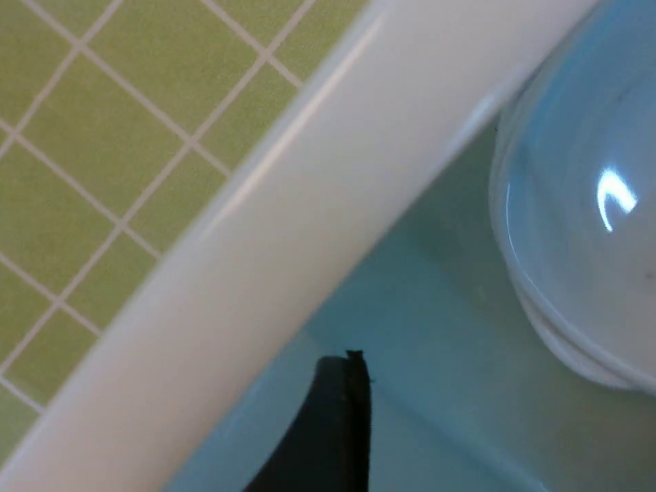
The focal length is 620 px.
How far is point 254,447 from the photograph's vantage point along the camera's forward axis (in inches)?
9.30

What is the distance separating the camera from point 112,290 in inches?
8.79

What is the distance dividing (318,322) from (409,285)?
3.6 centimetres

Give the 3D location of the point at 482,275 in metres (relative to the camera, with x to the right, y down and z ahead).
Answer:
(0.056, 0.011, 0.224)

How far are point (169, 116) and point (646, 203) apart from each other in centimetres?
16.3

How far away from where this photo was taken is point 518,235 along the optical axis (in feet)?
0.662

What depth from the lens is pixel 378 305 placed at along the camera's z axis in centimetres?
22.7

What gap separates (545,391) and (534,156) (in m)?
0.092

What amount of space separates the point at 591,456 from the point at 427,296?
9.0cm

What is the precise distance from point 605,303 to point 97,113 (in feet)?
0.608

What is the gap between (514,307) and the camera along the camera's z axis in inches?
8.90

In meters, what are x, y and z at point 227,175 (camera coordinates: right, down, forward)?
(-0.035, -0.025, 0.216)

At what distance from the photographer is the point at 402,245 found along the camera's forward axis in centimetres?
22.3

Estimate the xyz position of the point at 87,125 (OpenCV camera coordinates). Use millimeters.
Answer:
(-83, -42, 212)

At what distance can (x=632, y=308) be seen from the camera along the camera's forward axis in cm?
21.4

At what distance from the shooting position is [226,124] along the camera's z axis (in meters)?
0.213

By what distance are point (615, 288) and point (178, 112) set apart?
0.527 ft

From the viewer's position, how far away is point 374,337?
229mm
